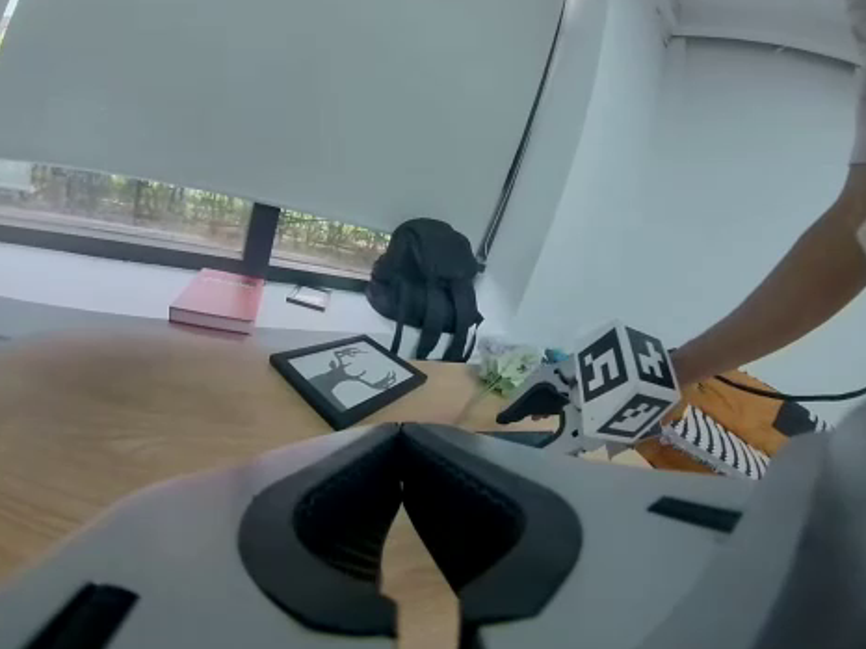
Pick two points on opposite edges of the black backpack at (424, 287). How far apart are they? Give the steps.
Actual span ≈ 36.9 cm
Endpoints: (373, 270), (476, 306)
Span in pixels = √((476 - 373)² + (306 - 270)²) = 109 px
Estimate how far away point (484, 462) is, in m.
0.073
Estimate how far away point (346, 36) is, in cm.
58.8
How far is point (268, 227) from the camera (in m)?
0.725
